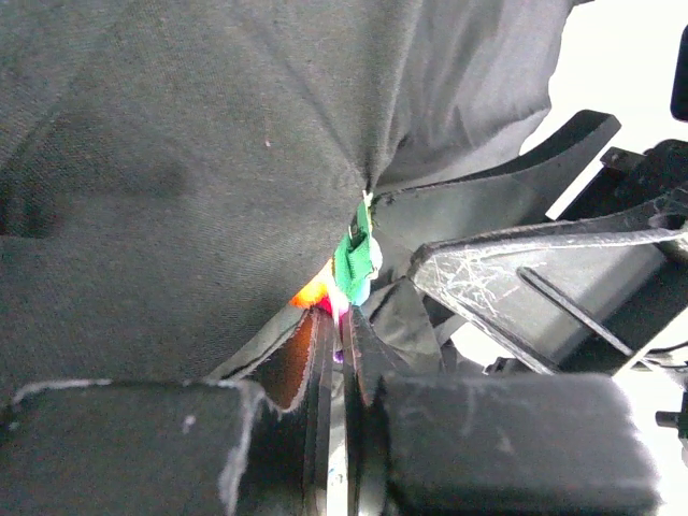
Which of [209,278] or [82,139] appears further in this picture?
[209,278]

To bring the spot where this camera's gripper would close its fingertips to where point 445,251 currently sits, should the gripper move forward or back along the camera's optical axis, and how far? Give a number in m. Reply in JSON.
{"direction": "back", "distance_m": 0.023}

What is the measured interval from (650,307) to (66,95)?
0.171m

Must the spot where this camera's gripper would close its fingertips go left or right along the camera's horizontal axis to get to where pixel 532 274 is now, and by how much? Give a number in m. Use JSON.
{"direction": "right", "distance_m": 0.063}

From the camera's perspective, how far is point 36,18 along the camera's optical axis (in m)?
0.060

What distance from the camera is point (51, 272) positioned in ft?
0.263

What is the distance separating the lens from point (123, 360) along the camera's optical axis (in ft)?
0.338

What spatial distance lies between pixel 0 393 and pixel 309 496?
62mm

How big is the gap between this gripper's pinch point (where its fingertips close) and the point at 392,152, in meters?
0.087

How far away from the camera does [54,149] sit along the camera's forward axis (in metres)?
0.071

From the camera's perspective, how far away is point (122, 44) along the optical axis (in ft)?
0.241

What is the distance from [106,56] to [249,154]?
41mm

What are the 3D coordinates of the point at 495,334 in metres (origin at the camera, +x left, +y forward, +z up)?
(-0.049, 0.137, -0.024)

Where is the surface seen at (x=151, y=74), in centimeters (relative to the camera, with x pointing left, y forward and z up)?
(3.7, 8.0, 3.6)

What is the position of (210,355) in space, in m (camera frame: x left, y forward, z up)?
(0.039, 0.122, -0.027)

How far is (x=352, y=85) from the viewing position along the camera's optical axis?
140 millimetres

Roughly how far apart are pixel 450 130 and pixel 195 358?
206 mm

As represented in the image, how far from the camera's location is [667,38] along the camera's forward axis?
18.24 inches

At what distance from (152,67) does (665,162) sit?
18.9 centimetres

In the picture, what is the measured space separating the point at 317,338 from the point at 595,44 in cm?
56.3

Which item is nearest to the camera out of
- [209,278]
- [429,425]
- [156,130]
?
[429,425]

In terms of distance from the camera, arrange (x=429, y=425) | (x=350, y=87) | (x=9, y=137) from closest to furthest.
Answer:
(x=429, y=425) → (x=9, y=137) → (x=350, y=87)

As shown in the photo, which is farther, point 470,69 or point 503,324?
point 470,69

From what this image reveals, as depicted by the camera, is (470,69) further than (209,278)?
Yes

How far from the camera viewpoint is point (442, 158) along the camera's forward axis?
25.7cm

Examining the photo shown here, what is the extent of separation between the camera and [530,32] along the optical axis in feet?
1.123

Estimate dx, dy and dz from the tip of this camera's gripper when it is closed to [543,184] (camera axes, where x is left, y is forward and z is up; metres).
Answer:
(-0.091, 0.036, 0.052)
